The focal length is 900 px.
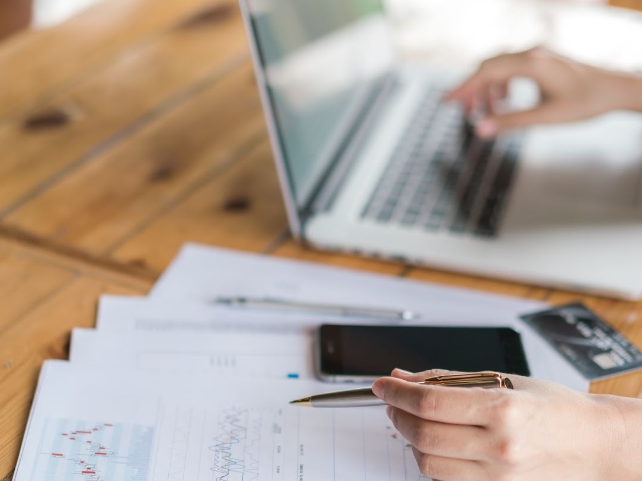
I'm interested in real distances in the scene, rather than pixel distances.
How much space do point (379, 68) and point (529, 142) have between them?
23cm

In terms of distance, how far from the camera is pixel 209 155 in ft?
3.59

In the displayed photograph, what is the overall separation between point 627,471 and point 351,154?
500mm

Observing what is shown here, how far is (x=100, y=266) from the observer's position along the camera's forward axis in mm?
905

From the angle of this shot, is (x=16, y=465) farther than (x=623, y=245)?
No

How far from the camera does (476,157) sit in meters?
1.09

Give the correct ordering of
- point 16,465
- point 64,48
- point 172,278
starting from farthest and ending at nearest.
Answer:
point 64,48 → point 172,278 → point 16,465

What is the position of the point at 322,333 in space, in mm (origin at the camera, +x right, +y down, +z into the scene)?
(1, 85, 817)

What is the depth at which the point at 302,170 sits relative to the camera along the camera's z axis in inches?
37.4

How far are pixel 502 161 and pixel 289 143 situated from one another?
0.97 feet

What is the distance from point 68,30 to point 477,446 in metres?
0.96

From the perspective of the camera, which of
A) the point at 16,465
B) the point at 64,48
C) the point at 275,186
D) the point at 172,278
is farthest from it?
the point at 64,48

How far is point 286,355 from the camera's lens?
80cm

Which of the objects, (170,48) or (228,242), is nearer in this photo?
(228,242)

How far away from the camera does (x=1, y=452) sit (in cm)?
69

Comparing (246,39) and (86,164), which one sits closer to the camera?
(86,164)

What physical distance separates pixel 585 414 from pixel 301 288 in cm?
31

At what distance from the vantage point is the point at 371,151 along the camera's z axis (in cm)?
107

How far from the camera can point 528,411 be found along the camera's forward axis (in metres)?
0.66

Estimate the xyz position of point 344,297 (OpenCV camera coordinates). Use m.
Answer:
(0.02, 0.06, 0.88)

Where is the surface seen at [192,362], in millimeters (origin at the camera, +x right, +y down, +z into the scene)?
(-113, 107, 785)

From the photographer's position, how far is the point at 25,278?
878mm

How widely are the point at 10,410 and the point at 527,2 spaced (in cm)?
106
